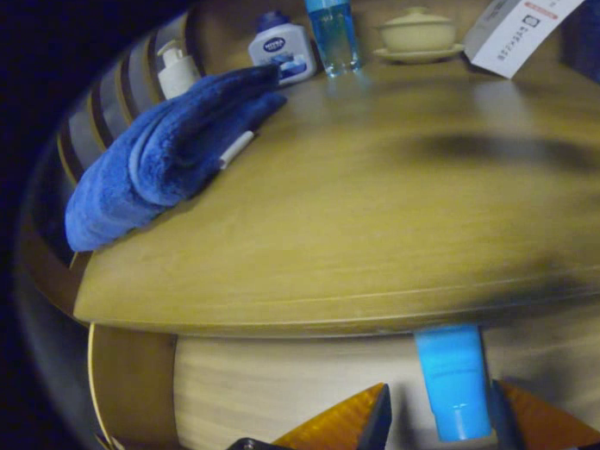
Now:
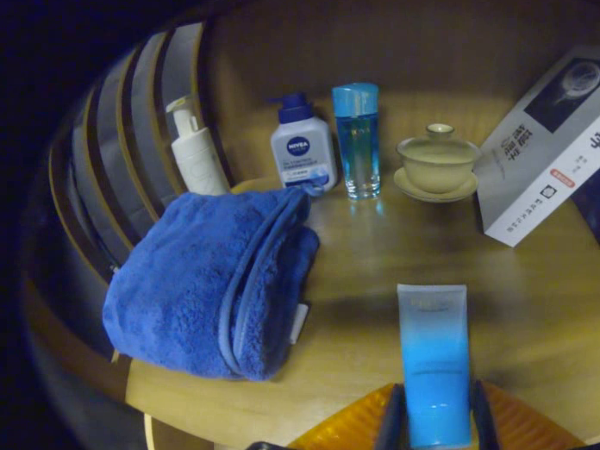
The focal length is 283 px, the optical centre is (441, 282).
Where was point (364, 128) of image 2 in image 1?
[336, 14]
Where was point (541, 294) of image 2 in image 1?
[553, 107]
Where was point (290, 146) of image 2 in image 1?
[266, 46]
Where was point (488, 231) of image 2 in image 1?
[475, 61]
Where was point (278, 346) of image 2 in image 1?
[200, 162]
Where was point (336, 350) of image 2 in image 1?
[271, 166]
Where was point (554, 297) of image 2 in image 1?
[571, 112]
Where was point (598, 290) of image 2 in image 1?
out of view
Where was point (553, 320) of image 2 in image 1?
[576, 125]
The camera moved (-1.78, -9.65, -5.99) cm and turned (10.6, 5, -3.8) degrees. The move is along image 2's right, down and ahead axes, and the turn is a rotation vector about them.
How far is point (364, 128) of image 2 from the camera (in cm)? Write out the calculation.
Same point in image 1: (336, 14)
Lens distortion: too large to triangulate
Estimated depth ≈ 20.7 cm
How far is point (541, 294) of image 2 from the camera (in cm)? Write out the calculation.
Same point in image 1: (553, 107)
Lens distortion: too large to triangulate
Estimated depth ≈ 20.7 cm
